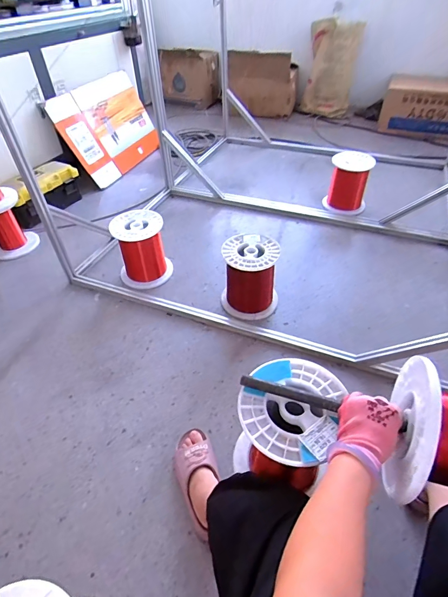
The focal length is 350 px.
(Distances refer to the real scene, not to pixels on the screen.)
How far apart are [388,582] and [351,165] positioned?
4.887 feet

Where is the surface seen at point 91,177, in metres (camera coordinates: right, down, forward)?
(-0.719, -0.661, 1.885)

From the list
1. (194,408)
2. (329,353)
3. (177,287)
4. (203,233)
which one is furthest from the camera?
(203,233)

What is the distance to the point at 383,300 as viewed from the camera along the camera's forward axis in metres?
1.22

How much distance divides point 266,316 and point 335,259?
0.42 metres

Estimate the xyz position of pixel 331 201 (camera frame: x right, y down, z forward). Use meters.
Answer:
(0.537, -0.483, 1.734)

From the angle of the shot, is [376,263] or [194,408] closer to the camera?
[194,408]

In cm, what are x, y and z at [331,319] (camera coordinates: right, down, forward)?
(37.2, 7.4, 120.1)

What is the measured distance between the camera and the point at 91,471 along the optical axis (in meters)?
0.88

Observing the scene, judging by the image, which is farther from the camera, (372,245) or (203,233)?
(203,233)

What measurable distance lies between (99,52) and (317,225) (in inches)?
65.50

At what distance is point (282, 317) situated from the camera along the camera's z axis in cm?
122.0

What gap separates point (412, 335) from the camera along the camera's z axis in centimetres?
114.0

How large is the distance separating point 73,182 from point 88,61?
0.79 m

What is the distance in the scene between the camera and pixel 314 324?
120.5 cm

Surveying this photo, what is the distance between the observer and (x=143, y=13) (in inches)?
55.08

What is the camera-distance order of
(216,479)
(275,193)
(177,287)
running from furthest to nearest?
(275,193) → (177,287) → (216,479)

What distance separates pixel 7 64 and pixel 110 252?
3.318ft

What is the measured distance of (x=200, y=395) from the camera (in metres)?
1.02

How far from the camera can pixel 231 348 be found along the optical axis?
44.66 inches

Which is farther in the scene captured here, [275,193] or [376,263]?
[275,193]

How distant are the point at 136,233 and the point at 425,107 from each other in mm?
2085

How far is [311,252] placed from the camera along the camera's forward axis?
146.8 centimetres
